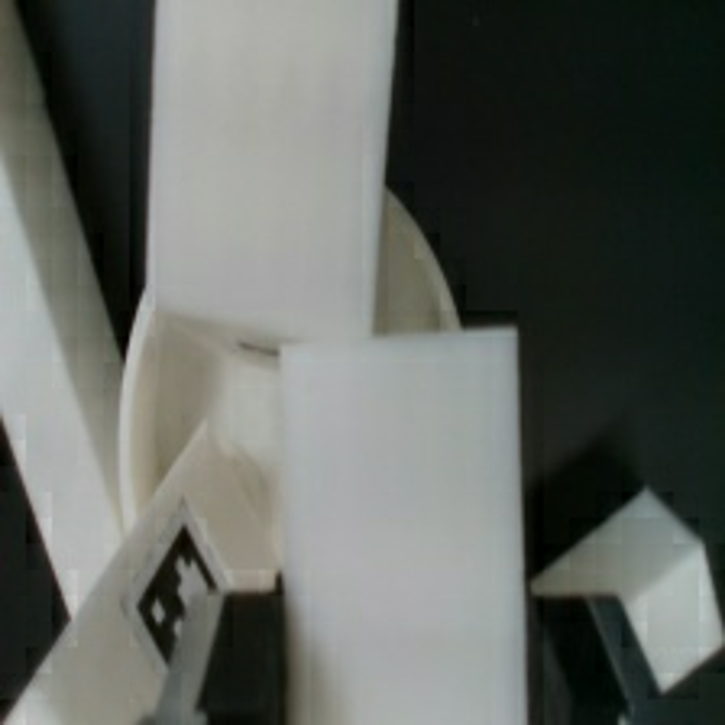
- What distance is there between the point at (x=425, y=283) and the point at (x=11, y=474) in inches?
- About 5.6 in, straight-line.
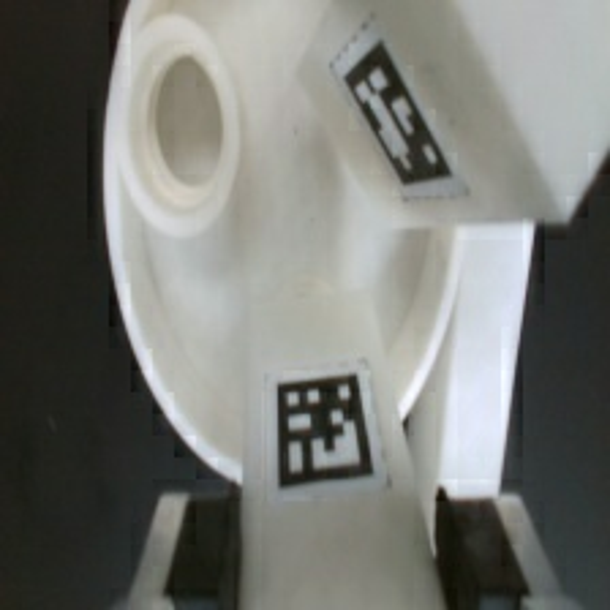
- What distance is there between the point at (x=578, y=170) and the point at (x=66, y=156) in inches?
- About 5.7 in, straight-line.
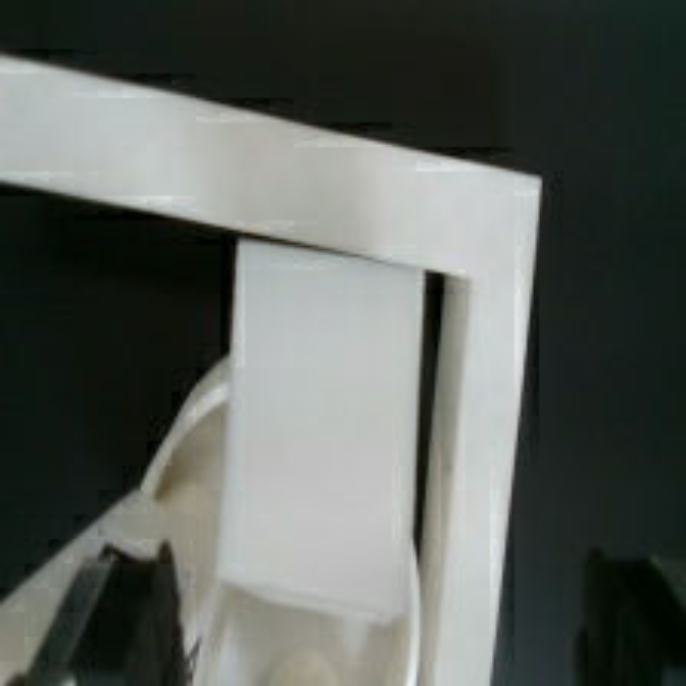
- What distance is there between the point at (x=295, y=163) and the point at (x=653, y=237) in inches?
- About 5.6 in, straight-line.
